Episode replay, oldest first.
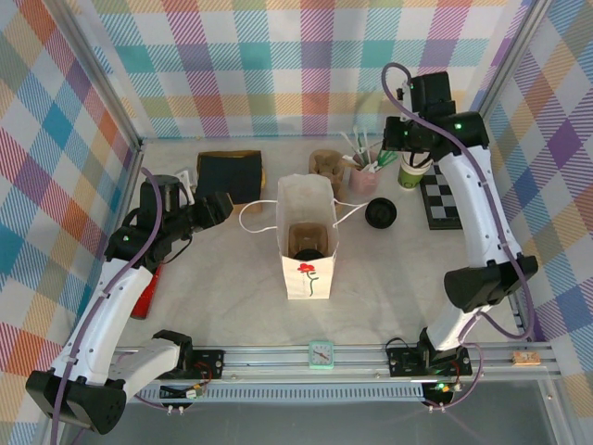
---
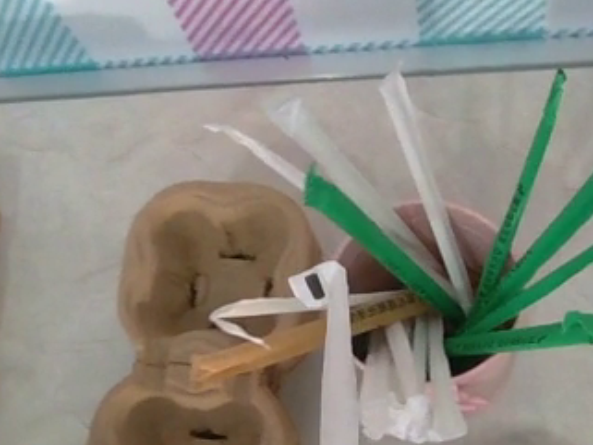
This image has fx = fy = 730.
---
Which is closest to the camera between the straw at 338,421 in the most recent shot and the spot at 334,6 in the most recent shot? straw at 338,421 in the most recent shot
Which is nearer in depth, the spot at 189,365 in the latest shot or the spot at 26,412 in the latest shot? spot at 189,365 in the latest shot
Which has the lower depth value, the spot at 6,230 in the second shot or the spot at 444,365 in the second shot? spot at 444,365 in the second shot
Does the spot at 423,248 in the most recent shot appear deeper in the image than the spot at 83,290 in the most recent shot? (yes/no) no
